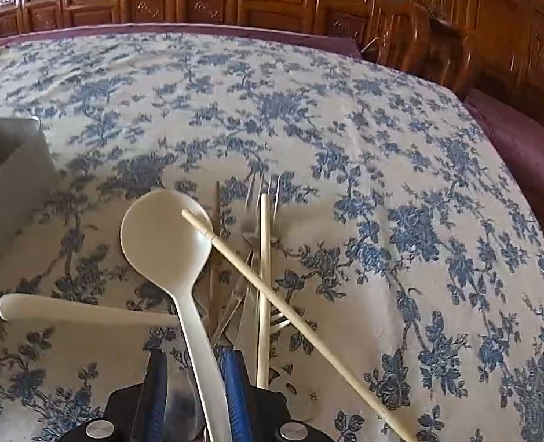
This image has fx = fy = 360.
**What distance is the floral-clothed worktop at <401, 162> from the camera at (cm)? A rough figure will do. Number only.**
36

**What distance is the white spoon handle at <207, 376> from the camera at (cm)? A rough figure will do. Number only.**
15

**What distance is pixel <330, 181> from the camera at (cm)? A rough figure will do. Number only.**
31

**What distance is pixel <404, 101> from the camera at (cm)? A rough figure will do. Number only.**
50

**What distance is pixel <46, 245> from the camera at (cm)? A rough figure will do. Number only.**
21

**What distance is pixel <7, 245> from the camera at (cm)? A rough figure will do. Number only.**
20

